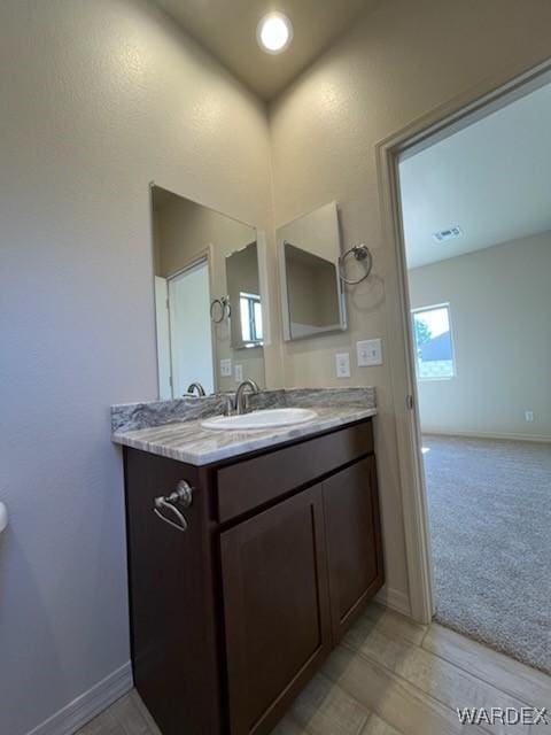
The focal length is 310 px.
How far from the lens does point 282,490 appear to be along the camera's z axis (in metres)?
0.92

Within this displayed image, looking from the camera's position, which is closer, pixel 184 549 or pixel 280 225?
pixel 184 549

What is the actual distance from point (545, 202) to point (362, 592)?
4.28 meters

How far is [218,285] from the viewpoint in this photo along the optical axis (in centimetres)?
162

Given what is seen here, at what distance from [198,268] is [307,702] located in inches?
67.8

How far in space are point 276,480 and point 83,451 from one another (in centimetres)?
67

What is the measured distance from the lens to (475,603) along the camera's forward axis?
138 centimetres

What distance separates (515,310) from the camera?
4254 mm

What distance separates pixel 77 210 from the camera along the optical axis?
1.10 meters

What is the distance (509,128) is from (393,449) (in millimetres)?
2518

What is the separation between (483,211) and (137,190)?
12.5ft

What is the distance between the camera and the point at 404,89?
134cm

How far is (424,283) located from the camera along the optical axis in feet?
16.5

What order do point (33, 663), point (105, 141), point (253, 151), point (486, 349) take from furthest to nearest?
1. point (486, 349)
2. point (253, 151)
3. point (105, 141)
4. point (33, 663)

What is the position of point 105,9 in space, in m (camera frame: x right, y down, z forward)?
(-0.67, -1.40, 1.21)

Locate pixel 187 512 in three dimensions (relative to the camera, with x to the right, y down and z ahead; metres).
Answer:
(-0.22, 0.36, 0.77)

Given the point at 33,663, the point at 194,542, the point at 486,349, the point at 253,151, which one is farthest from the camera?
the point at 486,349

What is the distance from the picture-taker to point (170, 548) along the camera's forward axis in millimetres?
861

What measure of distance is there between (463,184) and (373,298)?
243 centimetres

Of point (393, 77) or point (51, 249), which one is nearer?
point (51, 249)

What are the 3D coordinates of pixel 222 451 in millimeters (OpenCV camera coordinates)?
(-130, 205, 757)

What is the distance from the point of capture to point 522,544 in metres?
1.79
